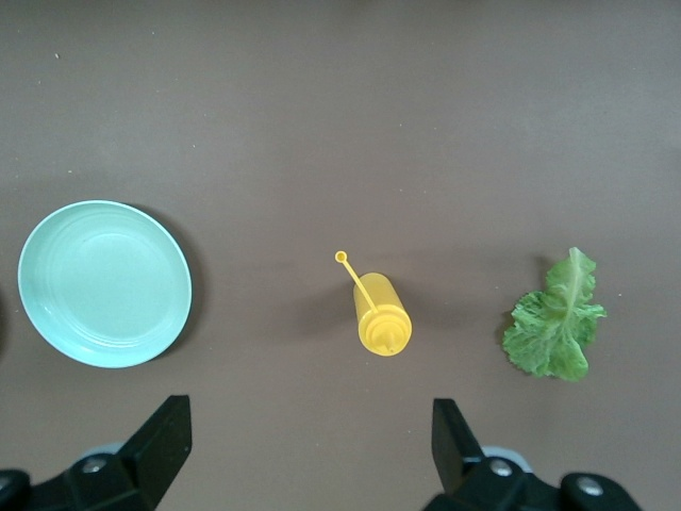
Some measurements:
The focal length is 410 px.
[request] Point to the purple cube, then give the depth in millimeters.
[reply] I don't see the purple cube anywhere in the frame.
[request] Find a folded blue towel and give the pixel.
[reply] I can't spot any folded blue towel.
